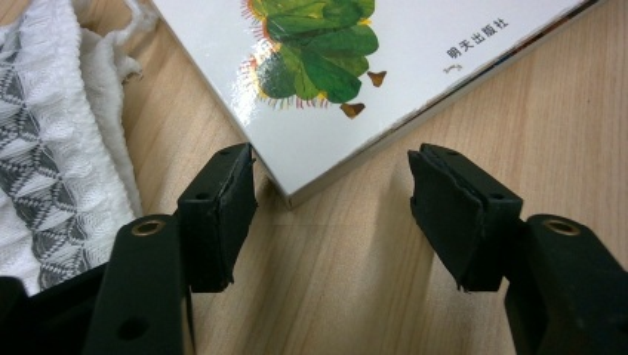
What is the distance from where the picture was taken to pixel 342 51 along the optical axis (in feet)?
0.335

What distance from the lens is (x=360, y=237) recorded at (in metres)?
0.104

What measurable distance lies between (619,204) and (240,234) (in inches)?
4.99

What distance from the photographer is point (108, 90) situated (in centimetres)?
10.0

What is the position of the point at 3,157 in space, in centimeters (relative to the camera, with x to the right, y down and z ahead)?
(-8.1, -0.5, 8.3)

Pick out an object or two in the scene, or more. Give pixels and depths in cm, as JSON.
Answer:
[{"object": "cloth", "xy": [51, 148], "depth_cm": 8.7}]

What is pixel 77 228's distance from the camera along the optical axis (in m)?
0.092

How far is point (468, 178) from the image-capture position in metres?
0.072

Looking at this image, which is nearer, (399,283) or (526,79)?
(399,283)

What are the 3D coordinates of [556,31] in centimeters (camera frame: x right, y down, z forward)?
(10.0, -6.0, 13.1)

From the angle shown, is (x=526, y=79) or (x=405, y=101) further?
(x=526, y=79)

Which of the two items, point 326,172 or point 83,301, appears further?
point 326,172

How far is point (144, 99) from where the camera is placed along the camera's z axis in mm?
120

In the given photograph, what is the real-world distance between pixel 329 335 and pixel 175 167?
74 millimetres

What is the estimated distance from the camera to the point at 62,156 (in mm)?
89

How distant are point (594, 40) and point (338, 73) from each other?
0.118 m

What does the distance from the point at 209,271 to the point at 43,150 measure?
6.0 cm

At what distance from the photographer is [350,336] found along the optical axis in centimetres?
9.4
